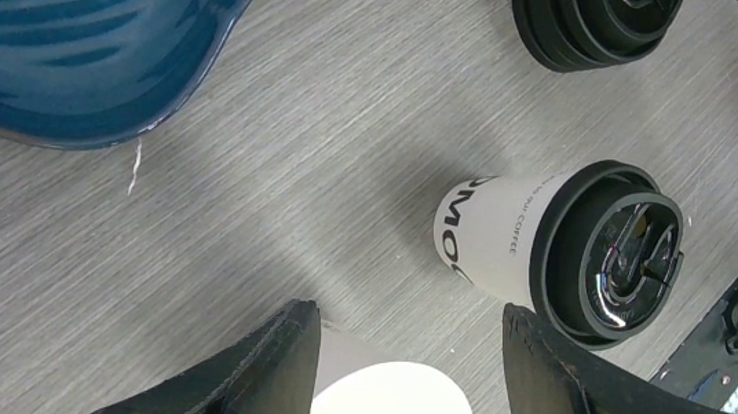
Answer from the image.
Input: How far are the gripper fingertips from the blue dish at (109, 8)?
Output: about 18.8 cm
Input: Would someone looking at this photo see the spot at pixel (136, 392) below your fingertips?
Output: yes
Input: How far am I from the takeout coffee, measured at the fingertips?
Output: about 10.4 cm
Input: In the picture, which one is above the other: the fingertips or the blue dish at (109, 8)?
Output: the blue dish at (109, 8)
